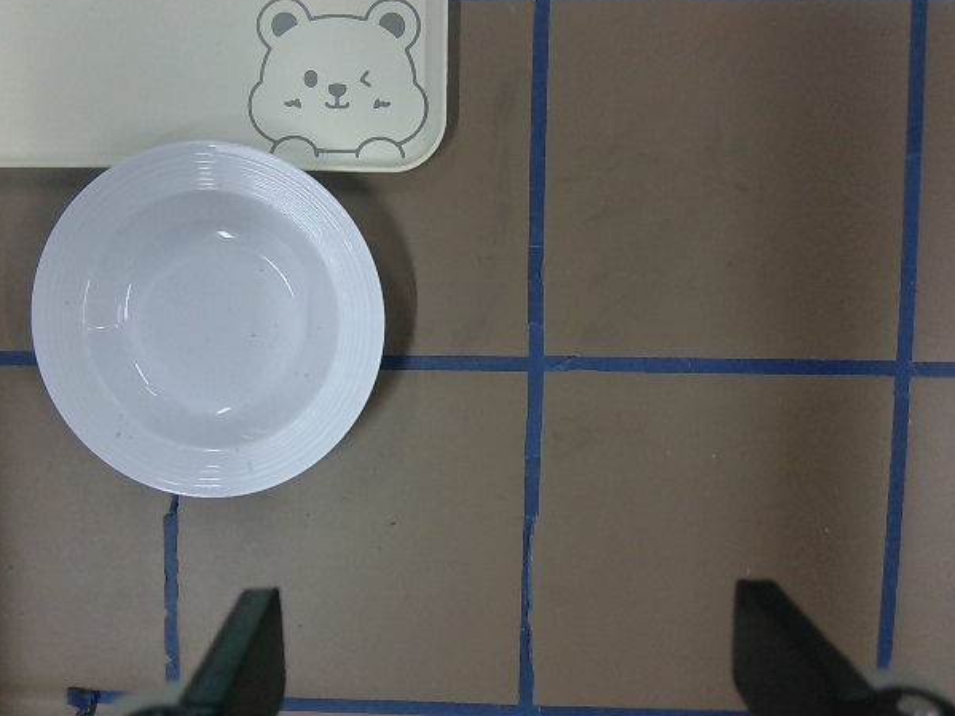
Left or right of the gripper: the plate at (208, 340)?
Left
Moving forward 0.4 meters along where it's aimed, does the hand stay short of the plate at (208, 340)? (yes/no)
No
